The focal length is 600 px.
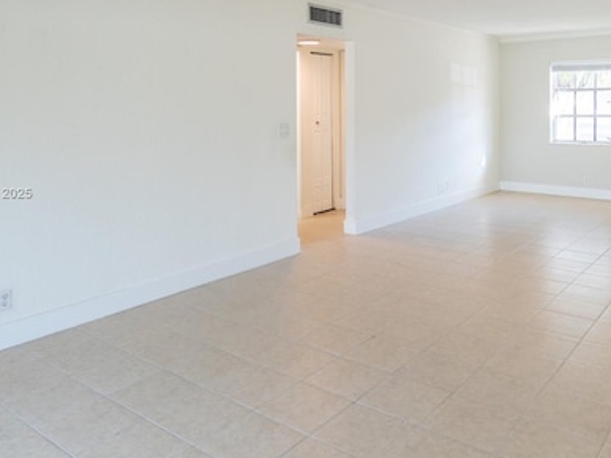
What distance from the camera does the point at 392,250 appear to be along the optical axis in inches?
230

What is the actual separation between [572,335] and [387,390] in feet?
4.48

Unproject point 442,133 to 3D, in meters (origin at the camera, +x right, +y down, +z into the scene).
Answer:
(1.83, -1.27, 7.81)

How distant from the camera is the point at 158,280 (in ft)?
14.8

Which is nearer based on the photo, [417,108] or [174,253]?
[174,253]

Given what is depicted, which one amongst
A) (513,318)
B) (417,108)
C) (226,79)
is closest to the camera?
(513,318)

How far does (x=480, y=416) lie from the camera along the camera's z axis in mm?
2710

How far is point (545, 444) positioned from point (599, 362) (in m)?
0.99

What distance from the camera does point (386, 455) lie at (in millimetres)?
2431

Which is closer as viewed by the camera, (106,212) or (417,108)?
(106,212)

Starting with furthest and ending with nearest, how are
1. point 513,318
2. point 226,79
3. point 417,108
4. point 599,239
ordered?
point 417,108 → point 599,239 → point 226,79 → point 513,318

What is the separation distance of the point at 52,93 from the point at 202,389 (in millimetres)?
2038

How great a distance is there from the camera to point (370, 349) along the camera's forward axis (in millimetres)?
3488

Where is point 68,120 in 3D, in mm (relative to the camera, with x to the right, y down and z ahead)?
(-1489, -686, 3807)

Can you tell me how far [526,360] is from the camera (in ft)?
10.7

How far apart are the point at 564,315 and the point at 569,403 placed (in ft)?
4.19

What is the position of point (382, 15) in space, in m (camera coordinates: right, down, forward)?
(0.86, -2.37, 6.44)

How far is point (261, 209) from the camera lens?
17.3 feet

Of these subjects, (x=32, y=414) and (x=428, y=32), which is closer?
(x=32, y=414)

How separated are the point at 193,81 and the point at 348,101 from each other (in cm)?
220

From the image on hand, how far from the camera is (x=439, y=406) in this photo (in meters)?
2.81

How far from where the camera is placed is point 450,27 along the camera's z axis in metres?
7.69

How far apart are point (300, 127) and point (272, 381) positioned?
17.0 ft
